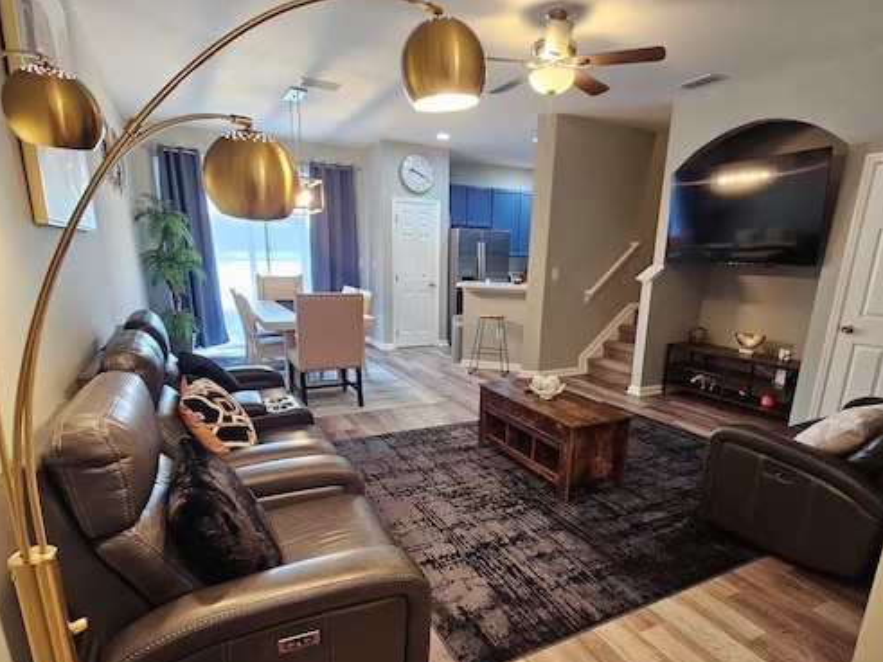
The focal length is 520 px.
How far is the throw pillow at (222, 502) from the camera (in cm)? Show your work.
Endpoints: (181, 436), (260, 572)
True size ≈ 39.8 cm
Size in the image = √((260 - 181)² + (572 - 436)²) = 157 px
Depth = focal length × true size / size in the image = 520 × 39.8 / 157 = 131.8 cm
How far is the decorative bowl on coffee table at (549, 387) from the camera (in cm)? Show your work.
Endpoints: (528, 387), (565, 387)
True size ≈ 23.5 cm
Size in the image = 565 - 528 = 37 px
Depth = focal length × true size / size in the image = 520 × 23.5 / 37 = 330.3 cm
